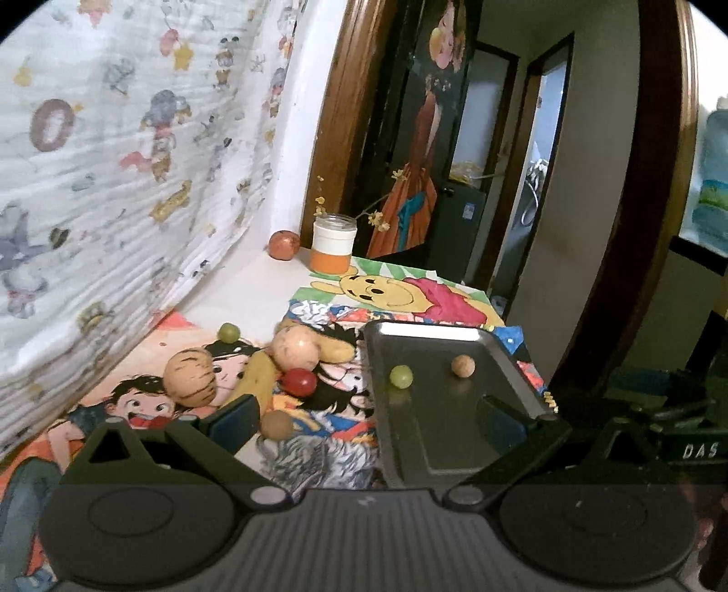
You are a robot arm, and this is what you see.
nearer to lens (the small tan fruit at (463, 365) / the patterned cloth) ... The patterned cloth
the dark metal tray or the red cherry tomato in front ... The red cherry tomato
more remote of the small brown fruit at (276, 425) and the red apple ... The red apple
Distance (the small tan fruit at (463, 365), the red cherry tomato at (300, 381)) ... 8 inches
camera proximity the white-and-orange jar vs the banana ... The banana
